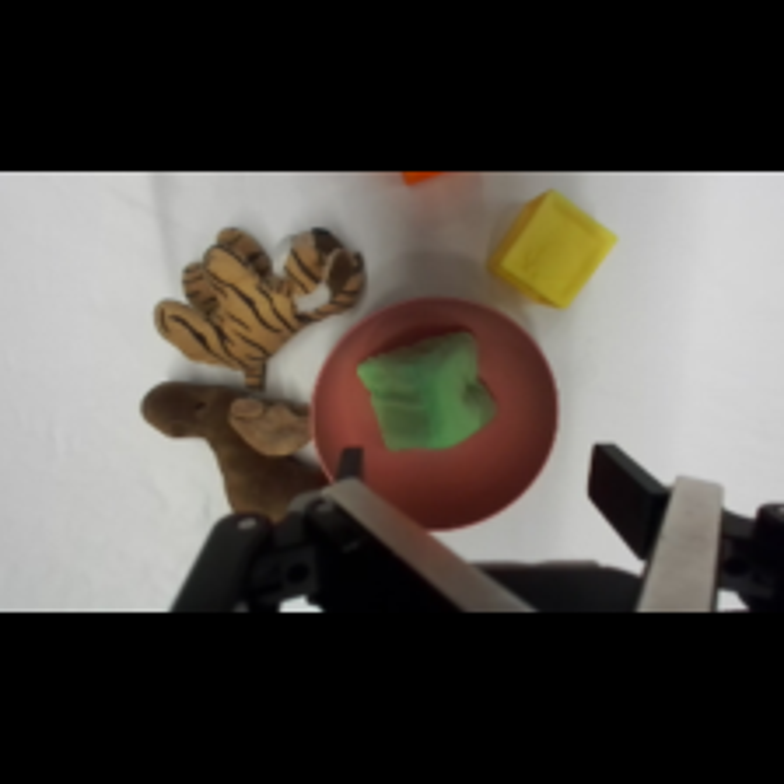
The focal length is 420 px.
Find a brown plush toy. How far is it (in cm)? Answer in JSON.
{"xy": [239, 313], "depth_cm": 28.0}
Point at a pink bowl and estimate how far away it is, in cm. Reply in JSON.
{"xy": [470, 484], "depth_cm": 34.6}
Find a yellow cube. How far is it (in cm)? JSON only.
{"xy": [554, 250], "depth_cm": 28.0}
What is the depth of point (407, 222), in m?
0.32
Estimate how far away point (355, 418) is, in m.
0.34
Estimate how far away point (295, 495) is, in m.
0.33
